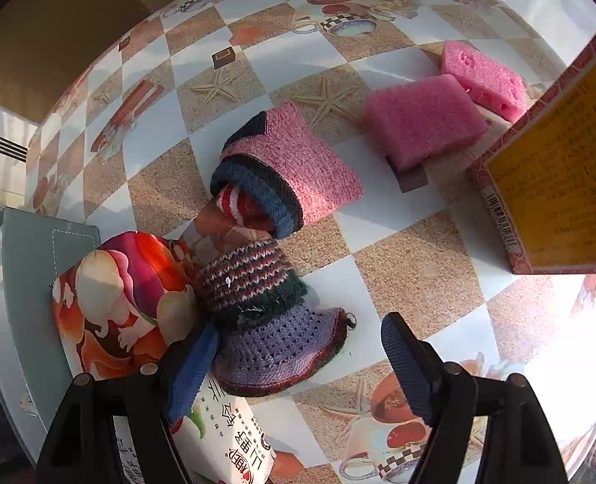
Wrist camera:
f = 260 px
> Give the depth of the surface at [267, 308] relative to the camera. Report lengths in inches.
3.9 inches
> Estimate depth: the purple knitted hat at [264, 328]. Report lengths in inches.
3.9 inches
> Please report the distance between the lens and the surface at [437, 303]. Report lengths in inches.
5.1 inches
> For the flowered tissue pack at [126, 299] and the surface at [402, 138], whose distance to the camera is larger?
the surface at [402, 138]
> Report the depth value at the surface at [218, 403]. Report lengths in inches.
4.2 inches
